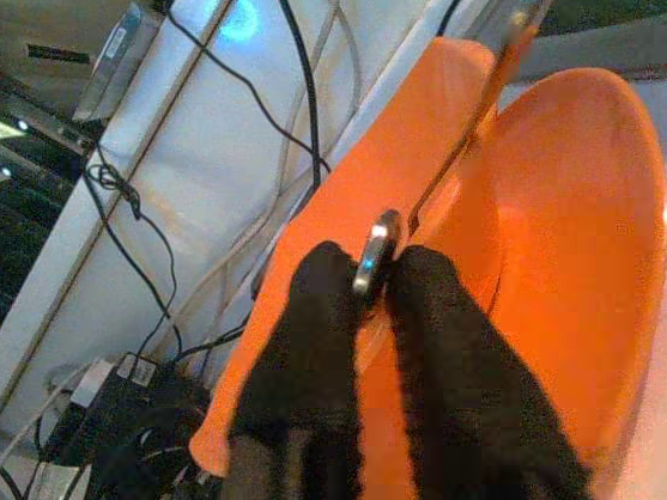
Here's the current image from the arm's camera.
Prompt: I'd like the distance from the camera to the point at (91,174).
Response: Around 46.1cm.

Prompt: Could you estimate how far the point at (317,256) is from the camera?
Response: Around 9.5cm.

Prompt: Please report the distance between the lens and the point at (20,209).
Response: Estimated at 54.5cm.

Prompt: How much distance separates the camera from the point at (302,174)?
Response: Its depth is about 49.1cm.

